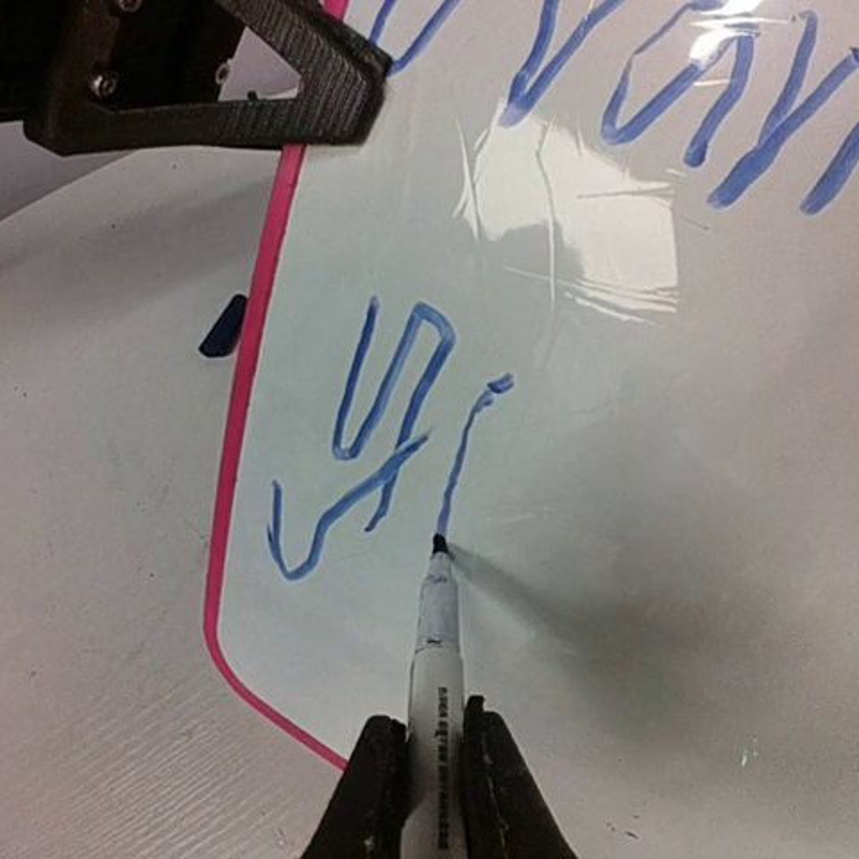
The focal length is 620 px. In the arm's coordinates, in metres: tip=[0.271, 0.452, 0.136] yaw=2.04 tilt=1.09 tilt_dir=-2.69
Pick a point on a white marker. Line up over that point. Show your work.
White marker: pixel (433, 827)
Where the gripper would land: (443, 739)
Gap right in the picture ≈ -0.002 m
Gap up in the picture ≈ -0.015 m
Picture right, in the arm's axes = (cos(yaw), sin(yaw)) = (cos(2.04), sin(2.04)) = (-0.452, 0.892)
Picture up, in the arm's axes = (-sin(yaw), cos(yaw)) = (-0.892, -0.452)
Move = gap right · picture right + gap up · picture up = -0.002 · (-0.452, 0.892) + (-0.015) · (-0.892, -0.452) = (0.014, 0.005) m
Target = tip + move = (0.271, 0.452) + (0.014, 0.005) = (0.285, 0.457) m
Distance to move = √(0.014² + 0.005²) = 0.015 m
Lined up already (within 0.02 m)? 0.015 < 0.02, so yes
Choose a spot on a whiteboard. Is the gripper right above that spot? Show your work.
Whiteboard: pixel (645, 312)
Where the gripper would land: (443, 739)
Gap right in the picture ≈ 0.037 m
Gap up in the picture ≈ 0.066 m
Picture right, in the arm's axes = (cos(yaw), sin(yaw)) = (cos(2.04), sin(2.04)) = (-0.452, 0.892)
Picture up, in the arm's axes = (-sin(yaw), cos(yaw)) = (-0.892, -0.452)
Move = gap right · picture right + gap up · picture up = 0.037 · (-0.452, 0.892) + 0.066 · (-0.892, -0.452) = (-0.076, 0.003) m
Target = tip + move = (0.271, 0.452) + (-0.076, 0.003) = (0.195, 0.455) m
Distance to move = √((-0.076)² + 0.003²) = 0.076 m
Lined up (within 0.02 m)? 0.076 ≥ 0.02, so no
